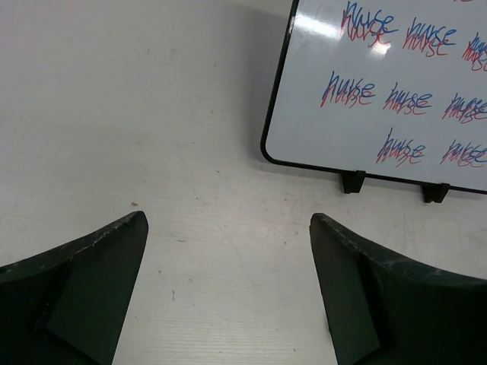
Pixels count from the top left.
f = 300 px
how far do the fingers have to go forward to get to the board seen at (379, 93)
(in centimetres) Answer: 23.3 centimeters
On which side, left or right, of the fingers is the board? Answer: Right
